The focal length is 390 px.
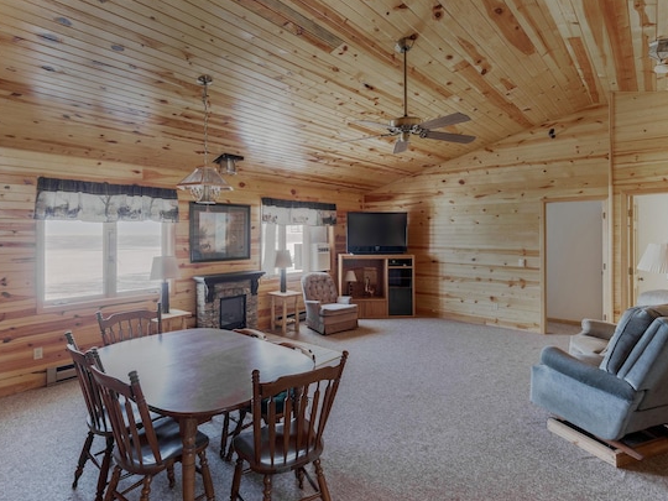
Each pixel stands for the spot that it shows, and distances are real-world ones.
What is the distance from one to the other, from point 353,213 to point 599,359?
15.5 ft

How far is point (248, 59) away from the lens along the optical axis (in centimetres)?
316

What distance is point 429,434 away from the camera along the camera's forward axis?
10.00 feet

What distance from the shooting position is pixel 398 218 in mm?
7365

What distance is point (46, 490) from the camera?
2298 mm

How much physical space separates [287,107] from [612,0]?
286 cm

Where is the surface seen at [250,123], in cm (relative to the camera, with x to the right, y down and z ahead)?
(-94, -142, 428)

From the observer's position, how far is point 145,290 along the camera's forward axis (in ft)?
16.2

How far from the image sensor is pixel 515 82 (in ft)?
14.9

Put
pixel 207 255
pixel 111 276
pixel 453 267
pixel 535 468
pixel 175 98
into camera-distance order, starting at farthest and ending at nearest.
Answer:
pixel 453 267 > pixel 207 255 > pixel 111 276 > pixel 175 98 > pixel 535 468

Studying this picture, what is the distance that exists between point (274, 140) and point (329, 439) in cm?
351

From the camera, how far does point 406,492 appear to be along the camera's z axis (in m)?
2.36

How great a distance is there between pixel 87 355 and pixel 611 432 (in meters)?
3.24

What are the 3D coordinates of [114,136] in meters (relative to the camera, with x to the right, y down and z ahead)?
(-2.30, -1.19, 3.96)

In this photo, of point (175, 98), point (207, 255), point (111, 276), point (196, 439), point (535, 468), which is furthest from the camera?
point (207, 255)

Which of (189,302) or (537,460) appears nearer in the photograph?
(537,460)

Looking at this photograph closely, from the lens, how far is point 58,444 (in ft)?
9.23

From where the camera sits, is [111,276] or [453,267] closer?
[111,276]

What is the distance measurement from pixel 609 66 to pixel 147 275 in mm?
5984

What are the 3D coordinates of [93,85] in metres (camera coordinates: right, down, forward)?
(-1.97, -1.35, 3.10)

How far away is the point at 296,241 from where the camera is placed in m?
7.12

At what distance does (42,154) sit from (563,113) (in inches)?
267

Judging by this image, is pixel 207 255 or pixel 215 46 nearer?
pixel 215 46
